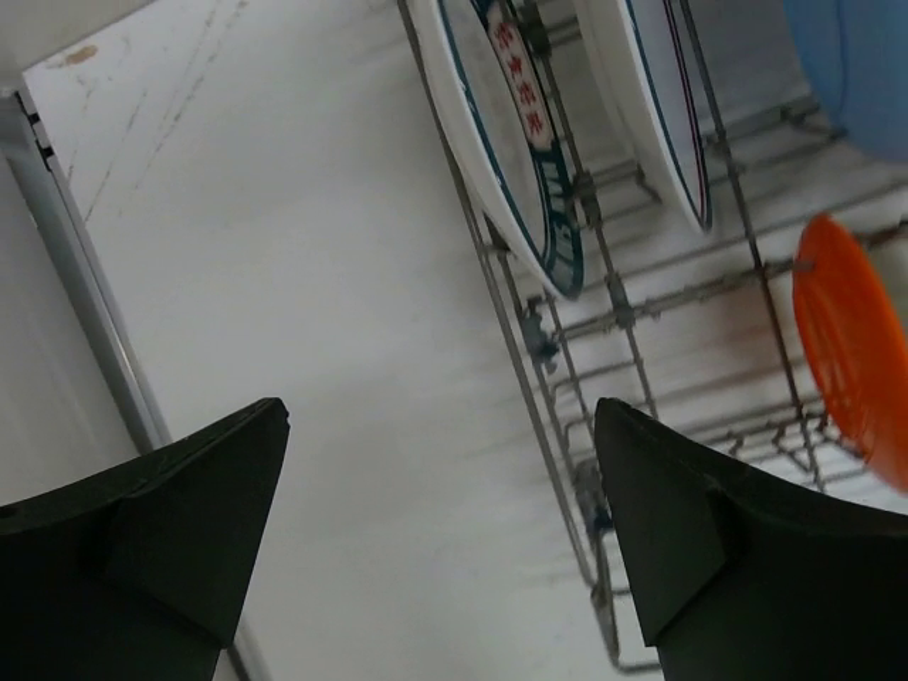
Q: The dish rack at [678, 329] is the target. Does the orange plate at [849, 327] need to go farther from the camera or closer to it to reach it? Pick one.
[A] farther
[B] closer
A: A
Q: What horizontal direction, left or right, takes the orange plate at [849, 327] to the dish rack at [678, 329] in this picture?
[A] left
[B] right
A: A
